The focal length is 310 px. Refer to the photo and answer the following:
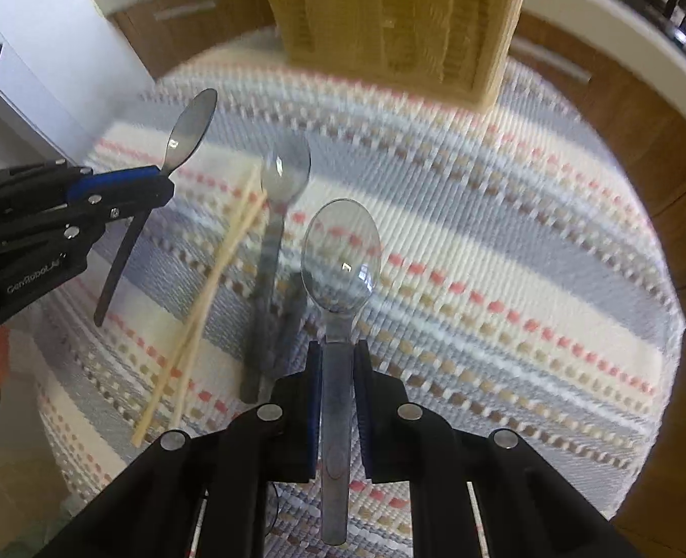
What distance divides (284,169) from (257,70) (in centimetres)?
13.1

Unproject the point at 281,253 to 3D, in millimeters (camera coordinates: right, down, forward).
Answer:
(-37, -15, 182)

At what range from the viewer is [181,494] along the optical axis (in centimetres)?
5.0

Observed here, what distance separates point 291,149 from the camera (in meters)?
0.20

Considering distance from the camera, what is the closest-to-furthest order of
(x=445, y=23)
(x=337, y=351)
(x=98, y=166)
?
(x=337, y=351) < (x=445, y=23) < (x=98, y=166)

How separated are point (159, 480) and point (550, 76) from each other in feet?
1.39

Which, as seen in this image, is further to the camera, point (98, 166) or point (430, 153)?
point (98, 166)

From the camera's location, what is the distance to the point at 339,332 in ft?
0.40

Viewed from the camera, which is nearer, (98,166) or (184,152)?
(184,152)

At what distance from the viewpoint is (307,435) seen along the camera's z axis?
0.07 m

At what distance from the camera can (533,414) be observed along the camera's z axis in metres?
0.14

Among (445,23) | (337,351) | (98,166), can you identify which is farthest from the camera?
(98,166)

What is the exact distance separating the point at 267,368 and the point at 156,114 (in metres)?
0.27

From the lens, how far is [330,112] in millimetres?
209

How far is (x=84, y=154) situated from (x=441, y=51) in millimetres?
376

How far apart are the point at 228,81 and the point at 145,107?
10.5cm

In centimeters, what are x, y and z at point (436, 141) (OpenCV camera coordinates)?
(6.4, -9.4, 19.3)

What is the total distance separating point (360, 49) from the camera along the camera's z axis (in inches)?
7.75

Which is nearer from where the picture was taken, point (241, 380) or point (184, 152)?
point (184, 152)

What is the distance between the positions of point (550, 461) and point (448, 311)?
0.12m

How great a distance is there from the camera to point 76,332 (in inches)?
7.37

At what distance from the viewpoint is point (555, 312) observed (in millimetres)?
155

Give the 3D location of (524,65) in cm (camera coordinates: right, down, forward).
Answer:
(17.4, -20.2, 20.7)
